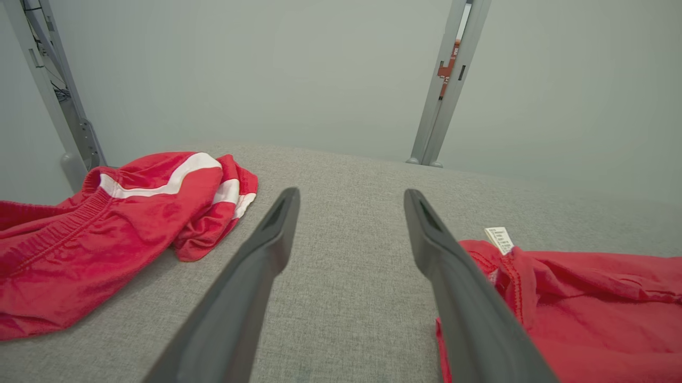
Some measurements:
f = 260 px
| the pale wall near (319, 69) distance from viewpoint | 64 centimeters. |
| the spot at pixel (104, 267) distance from viewpoint | 19 centimeters. |
| the spot at pixel (433, 97) distance from viewpoint | 66 centimeters. |
| the spot at pixel (56, 330) distance from viewpoint | 16 centimeters. |
| the spot at pixel (121, 56) distance from viewpoint | 65 centimeters. |
| the spot at pixel (240, 93) distance from viewpoint | 69 centimeters. |
